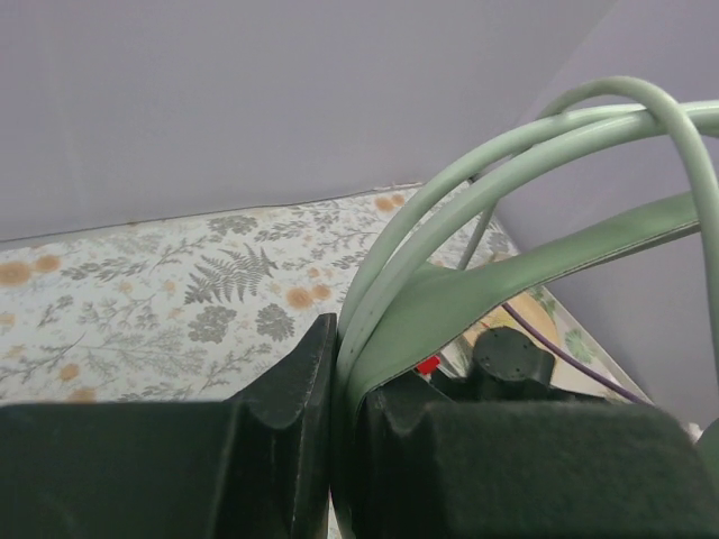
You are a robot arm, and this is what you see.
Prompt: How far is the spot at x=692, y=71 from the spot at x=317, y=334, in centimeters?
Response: 82.6 cm

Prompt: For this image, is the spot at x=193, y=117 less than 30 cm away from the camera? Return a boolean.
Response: false

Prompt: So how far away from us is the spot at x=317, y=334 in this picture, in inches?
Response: 4.9 in

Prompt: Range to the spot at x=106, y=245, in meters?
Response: 0.640 m

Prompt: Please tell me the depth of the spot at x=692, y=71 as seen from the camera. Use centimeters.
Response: 66.6 cm

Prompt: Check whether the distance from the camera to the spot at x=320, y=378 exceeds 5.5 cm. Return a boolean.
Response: true

